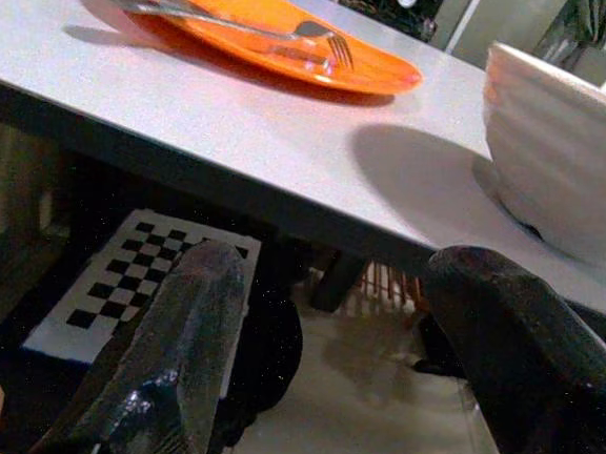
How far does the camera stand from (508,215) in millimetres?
216

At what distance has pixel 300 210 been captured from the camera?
0.517 ft

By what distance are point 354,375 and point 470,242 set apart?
959 millimetres

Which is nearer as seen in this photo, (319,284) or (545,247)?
(545,247)

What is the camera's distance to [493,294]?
7.5 centimetres

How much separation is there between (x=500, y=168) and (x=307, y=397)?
865 mm

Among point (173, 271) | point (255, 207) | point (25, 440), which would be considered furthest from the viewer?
point (25, 440)

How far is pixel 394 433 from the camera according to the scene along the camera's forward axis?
95.1 centimetres

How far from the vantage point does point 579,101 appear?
145 mm

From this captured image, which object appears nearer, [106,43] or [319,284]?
[106,43]

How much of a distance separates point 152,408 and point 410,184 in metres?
0.17

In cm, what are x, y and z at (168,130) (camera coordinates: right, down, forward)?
(-5.1, -3.6, 16.1)

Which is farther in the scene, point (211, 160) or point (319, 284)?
point (319, 284)

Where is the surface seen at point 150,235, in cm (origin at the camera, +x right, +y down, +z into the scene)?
(-30.3, 1.7, 84.3)

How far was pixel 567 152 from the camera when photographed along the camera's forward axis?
6.15 inches

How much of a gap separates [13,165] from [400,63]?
844mm

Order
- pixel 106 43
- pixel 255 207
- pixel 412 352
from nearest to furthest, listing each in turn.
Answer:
1. pixel 255 207
2. pixel 106 43
3. pixel 412 352

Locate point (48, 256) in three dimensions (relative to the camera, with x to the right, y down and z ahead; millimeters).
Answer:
(-611, 72, 1022)

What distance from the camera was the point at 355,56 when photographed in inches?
14.28

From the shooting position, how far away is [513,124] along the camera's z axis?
0.584ft

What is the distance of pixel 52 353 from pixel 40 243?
1.946 feet

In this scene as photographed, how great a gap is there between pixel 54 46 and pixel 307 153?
0.382 ft

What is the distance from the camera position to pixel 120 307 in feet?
2.19
